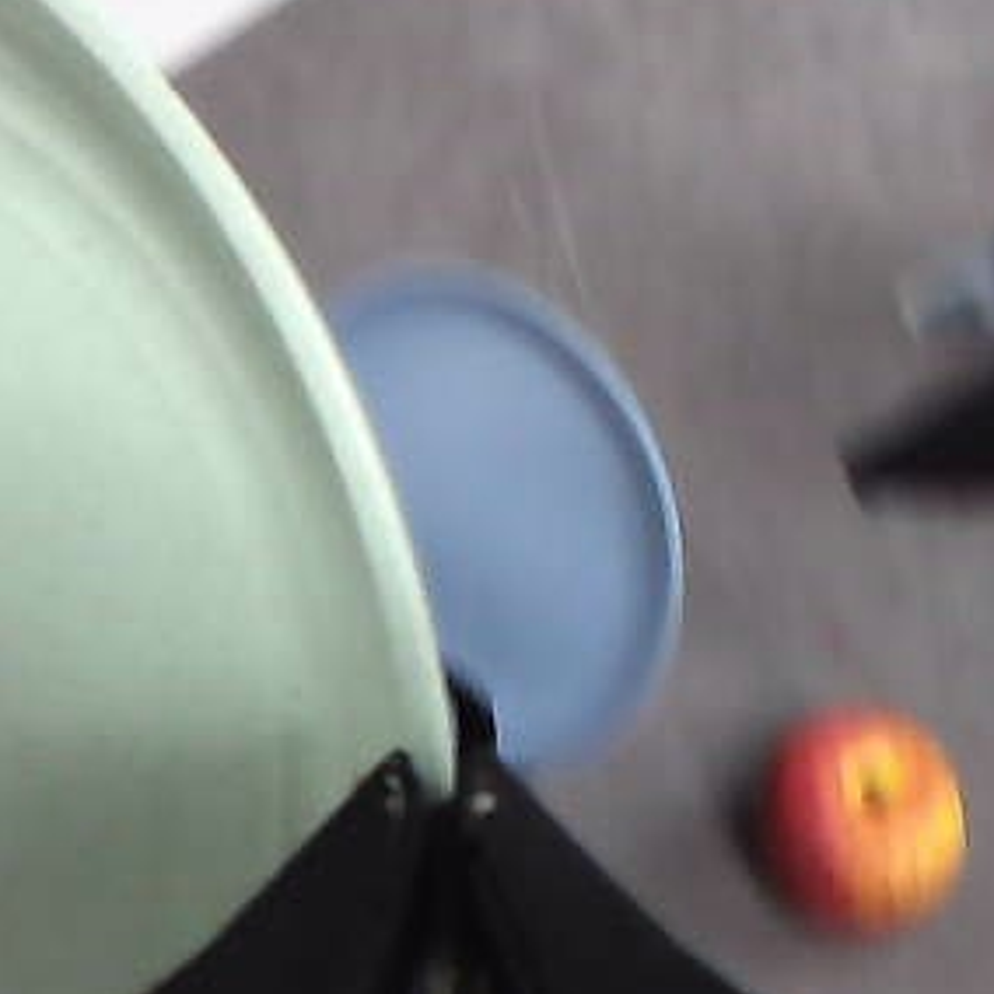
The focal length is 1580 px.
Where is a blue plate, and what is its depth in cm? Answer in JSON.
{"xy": [519, 439], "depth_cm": 60.3}
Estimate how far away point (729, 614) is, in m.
0.689
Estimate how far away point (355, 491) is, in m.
0.131
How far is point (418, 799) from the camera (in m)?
0.120
